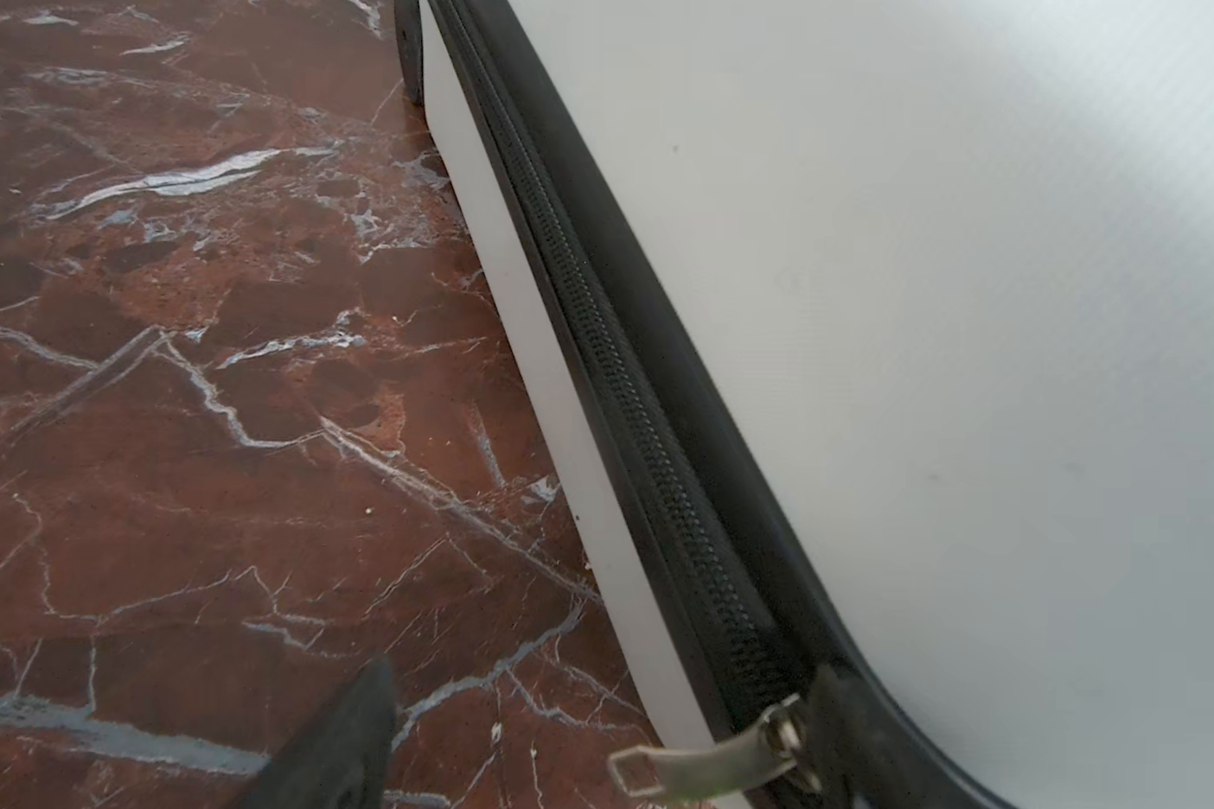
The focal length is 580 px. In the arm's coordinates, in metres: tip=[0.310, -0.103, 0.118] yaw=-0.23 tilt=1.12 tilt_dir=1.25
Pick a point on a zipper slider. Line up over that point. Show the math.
Zipper slider: at (757, 746)
Spot straight below the gripper: (534, 768)
Gap right in the image ≈ 0.027 m
Gap up in the image ≈ -0.005 m, after correcting for the viewing angle (in raw pixels, the point is above the landing spot)
Image right, in the arm's axes = (cos(yaw), sin(yaw)) = (cos(-0.23), sin(-0.23)) = (0.974, -0.228)
Image up, in the arm's axes = (-sin(yaw), cos(yaw)) = (0.228, 0.974)
Move = gap right × image right + gap up × image up = 0.027 × (0.974, -0.228) + (-0.005) × (0.228, 0.974) = (0.025, -0.011) m
Target = tip + move = (0.310, -0.103) + (0.025, -0.011) = (0.335, -0.114) m
Length of the move = √(0.025² + (-0.011)²) = 0.027 m
Lined up to begin with (within 0.02 m)? 0.027 ≥ 0.02, so no
